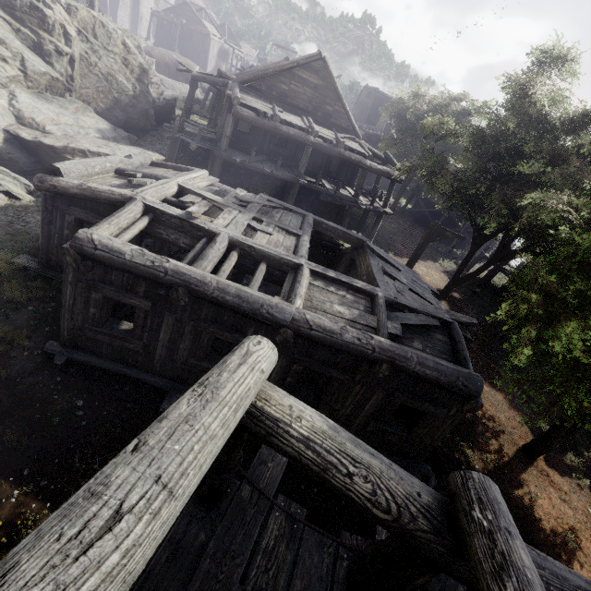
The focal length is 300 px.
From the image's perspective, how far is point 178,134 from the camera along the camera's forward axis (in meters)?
16.1

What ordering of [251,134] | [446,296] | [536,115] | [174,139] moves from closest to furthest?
[536,115]
[174,139]
[251,134]
[446,296]

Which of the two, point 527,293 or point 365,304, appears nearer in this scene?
point 527,293

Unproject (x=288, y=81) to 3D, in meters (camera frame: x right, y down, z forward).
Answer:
(-0.40, -12.33, 17.05)

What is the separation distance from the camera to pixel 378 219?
20.8 m

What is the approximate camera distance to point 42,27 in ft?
44.9

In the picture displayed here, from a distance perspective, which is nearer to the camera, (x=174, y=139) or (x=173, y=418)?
(x=173, y=418)

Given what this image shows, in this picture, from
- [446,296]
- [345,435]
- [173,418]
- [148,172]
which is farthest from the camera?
[446,296]

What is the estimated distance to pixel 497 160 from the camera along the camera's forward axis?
14.9 metres

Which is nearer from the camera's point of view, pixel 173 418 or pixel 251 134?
pixel 173 418

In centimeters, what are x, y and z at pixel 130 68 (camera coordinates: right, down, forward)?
(-1021, -1404, 1830)

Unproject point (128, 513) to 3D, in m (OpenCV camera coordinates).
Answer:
(-0.65, 0.85, 1.15)

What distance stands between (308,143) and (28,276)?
14370 millimetres

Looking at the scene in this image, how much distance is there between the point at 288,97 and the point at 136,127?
11.0 m

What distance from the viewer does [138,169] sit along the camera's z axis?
10.2m

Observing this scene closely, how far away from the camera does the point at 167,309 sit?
242 inches

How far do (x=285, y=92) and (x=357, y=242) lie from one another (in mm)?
11570

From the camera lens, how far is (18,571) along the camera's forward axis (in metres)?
0.92

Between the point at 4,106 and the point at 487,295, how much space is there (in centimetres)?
2962

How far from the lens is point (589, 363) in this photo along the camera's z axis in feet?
19.4

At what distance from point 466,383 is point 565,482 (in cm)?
831

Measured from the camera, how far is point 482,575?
190 cm

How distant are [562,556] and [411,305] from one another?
25.9ft
